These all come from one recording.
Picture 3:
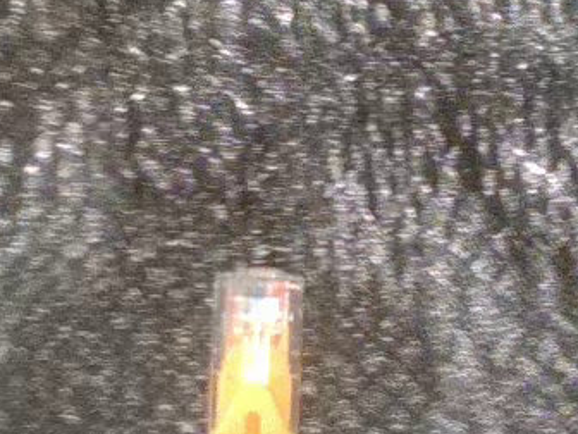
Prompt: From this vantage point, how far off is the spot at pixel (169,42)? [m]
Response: 0.317 metres

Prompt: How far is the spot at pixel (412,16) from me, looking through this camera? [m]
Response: 0.318 metres

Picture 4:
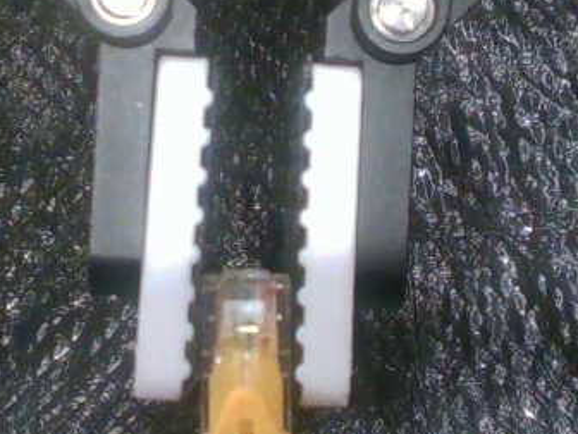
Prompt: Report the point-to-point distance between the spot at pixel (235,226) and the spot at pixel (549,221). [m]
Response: 0.116 metres

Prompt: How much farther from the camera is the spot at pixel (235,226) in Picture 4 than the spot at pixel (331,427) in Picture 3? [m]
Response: 0.080 metres

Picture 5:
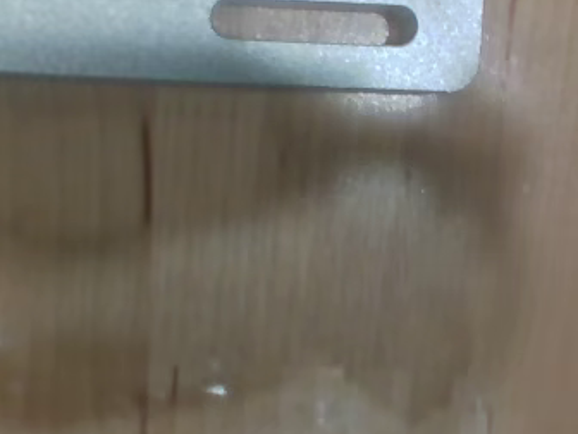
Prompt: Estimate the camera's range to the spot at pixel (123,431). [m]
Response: 0.170 metres

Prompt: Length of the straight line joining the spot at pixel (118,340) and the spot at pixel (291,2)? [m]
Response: 0.060 metres

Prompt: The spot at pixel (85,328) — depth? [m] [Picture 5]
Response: 0.167 metres

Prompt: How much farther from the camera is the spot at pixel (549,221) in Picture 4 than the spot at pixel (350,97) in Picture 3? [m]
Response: 0.073 metres

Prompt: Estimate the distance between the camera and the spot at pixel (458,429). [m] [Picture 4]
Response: 0.372 metres

